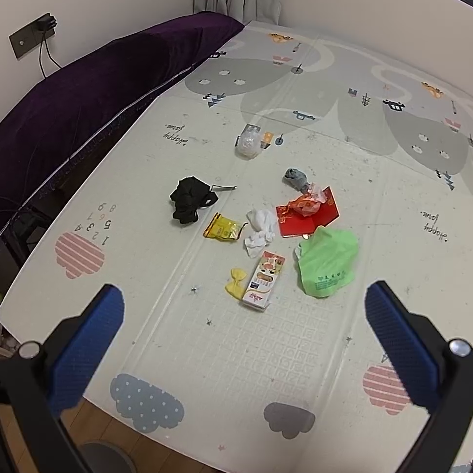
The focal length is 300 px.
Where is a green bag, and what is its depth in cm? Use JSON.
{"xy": [327, 262], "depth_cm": 61.3}
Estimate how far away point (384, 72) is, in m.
1.183
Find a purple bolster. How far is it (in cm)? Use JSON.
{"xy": [85, 120], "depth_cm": 77.1}
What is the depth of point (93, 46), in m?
0.936
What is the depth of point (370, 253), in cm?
67.2
